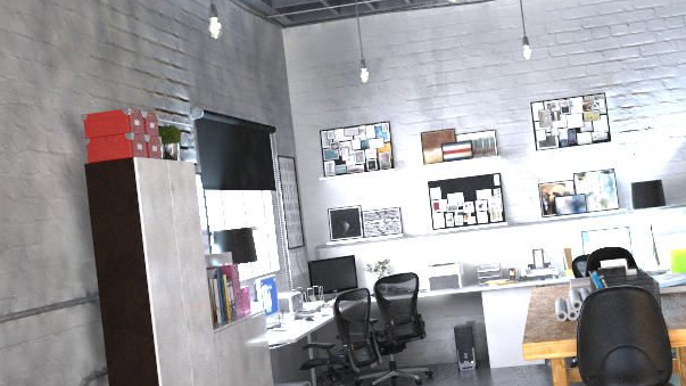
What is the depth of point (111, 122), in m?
5.319
